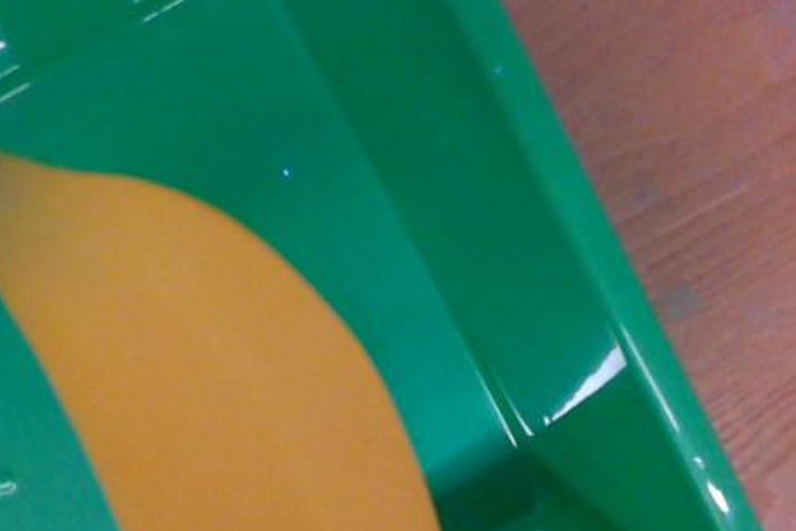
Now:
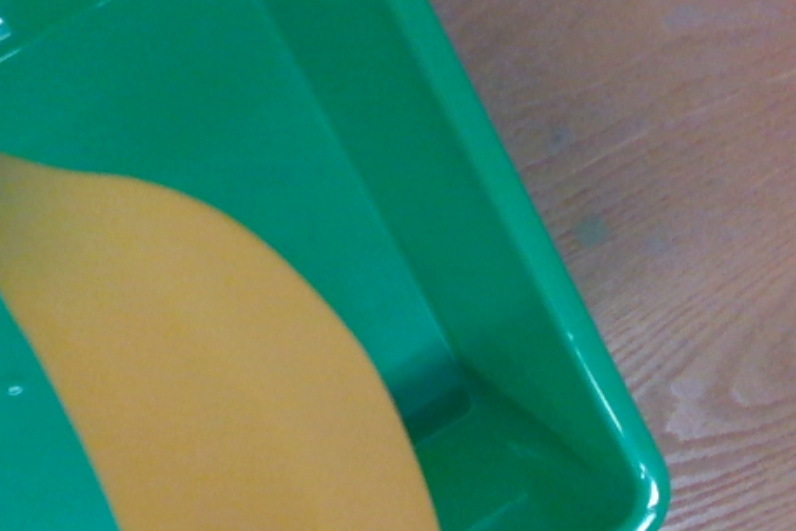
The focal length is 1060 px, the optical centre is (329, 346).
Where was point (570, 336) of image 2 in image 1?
[694, 464]
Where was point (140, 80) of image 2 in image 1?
[156, 128]
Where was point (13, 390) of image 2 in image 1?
[3, 488]
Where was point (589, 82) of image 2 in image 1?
[681, 129]
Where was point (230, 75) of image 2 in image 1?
[263, 122]
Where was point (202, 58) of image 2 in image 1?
[231, 102]
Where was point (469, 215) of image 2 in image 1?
[563, 307]
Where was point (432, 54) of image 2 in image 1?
[530, 116]
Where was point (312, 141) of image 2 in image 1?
[358, 199]
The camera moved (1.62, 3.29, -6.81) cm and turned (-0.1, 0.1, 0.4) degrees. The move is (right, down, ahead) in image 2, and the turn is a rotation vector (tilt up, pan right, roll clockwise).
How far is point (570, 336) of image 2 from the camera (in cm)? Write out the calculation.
In image 1: (694, 464)
Lens distortion: small
Corrected for the turn = (694, 464) rotated by (0.1, -0.1, -0.4) degrees = (693, 460)
Disparity in y = 460 - 336 = 124 px
Pixels from centre = 460 - 346 = 114 px
Depth = (focal length * move down - pixels from centre * move ahead) / disparity = (1060 * 3.29 - 114 * (-6.81)) / 124 = (3487.4 - (-776.34)) / 124 = 4263.74 / 124 = 34.4 cm
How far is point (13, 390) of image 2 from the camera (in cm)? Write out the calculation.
In image 1: (3, 488)
Lens distortion: small
Corrected for the turn = (3, 488) rotated by (0.1, -0.1, -0.4) degrees = (2, 488)
Disparity in y = 488 - 390 = 98 px
Pixels from centre = 488 - 346 = 142 px
Depth = (focal length * move down - pixels from centre * move ahead) / disparity = (1060 * 3.29 - 142 * (-6.81)) / 98 = (3487.4 - (-967.02)) / 98 = 4454.42 / 98 = 45.5 cm
